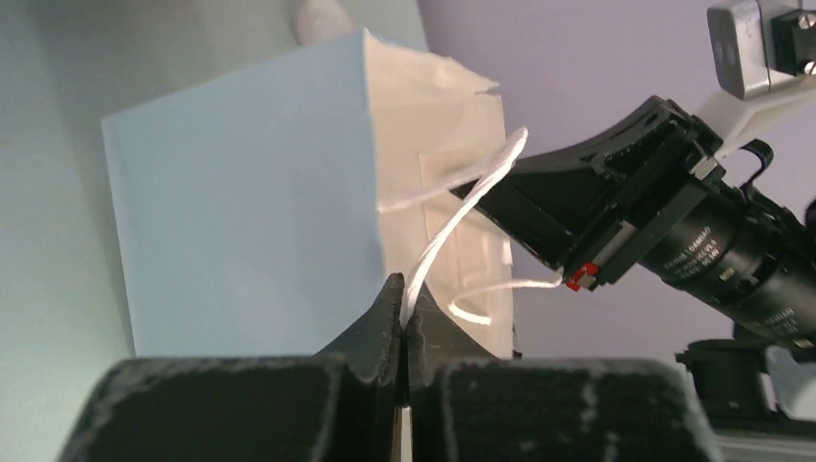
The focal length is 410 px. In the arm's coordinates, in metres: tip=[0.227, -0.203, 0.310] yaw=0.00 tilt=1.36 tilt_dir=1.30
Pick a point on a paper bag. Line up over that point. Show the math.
Paper bag: at (256, 161)
Where the gripper would land: (107, 335)
Offset right in the picture: about -0.018 m (measured in the arm's xy plane; from this camera angle, the point appears right of the landing spot)
Offset up in the picture: about 0.070 m
Picture right, in the arm's axes = (cos(yaw), sin(yaw)) = (cos(0.00), sin(0.00)) = (1.000, 0.000)
Picture up, in the arm's axes = (-sin(yaw), cos(yaw)) = (0.000, 1.000)
Move = offset right * picture right + offset up * picture up = -0.018 * (1.000, 0.000) + 0.070 * (0.000, 1.000) = (-0.018, 0.070) m
Target = tip + move = (0.227, -0.203) + (-0.018, 0.070) = (0.209, -0.133) m
Length of the move = sqrt((-0.018)^2 + 0.070^2) = 0.072 m
Lined up before the move (within 0.02 m)? 0.072 >= 0.02, so no
